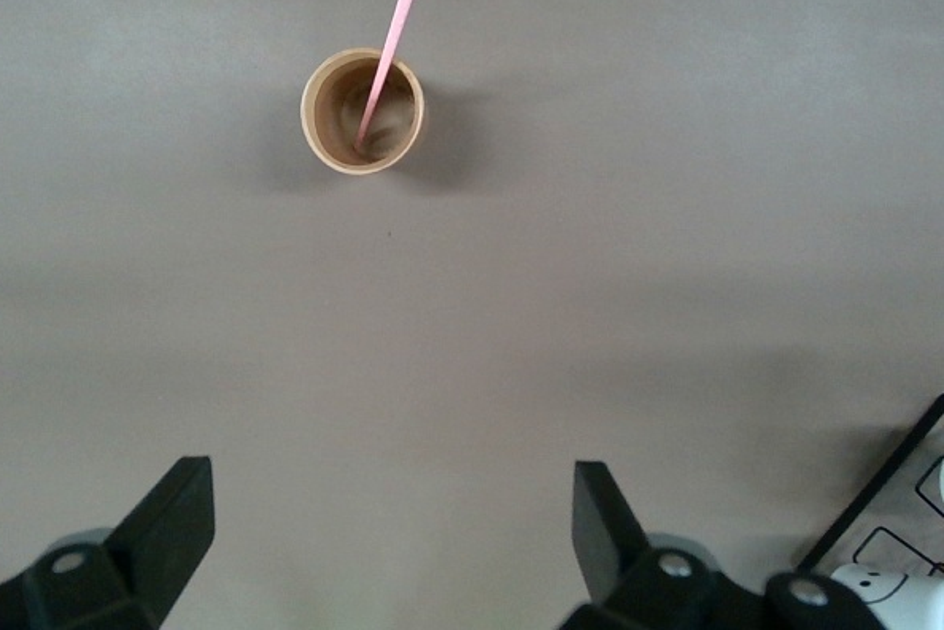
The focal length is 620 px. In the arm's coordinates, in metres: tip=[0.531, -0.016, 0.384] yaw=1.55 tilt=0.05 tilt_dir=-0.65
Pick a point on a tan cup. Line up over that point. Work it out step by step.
Tan cup: at (334, 97)
Spot straight below the gripper: (435, 250)
Gap right in the image ≈ -0.074 m
Gap up in the image ≈ 0.127 m
Image right, in the arm's axes = (cos(yaw), sin(yaw)) = (cos(1.55), sin(1.55)) = (0.021, 1.000)
Image up, in the arm's axes = (-sin(yaw), cos(yaw)) = (-1.000, 0.021)
Move = gap right × image right + gap up × image up = -0.074 × (0.021, 1.000) + 0.127 × (-1.000, 0.021) = (-0.129, -0.071) m
Target = tip + move = (0.531, -0.016) + (-0.129, -0.071) = (0.402, -0.087) m
Distance to move = √((-0.129)² + (-0.071)²) = 0.147 m
Lined up already (within 0.02 m)? 0.147 ≥ 0.02, so no
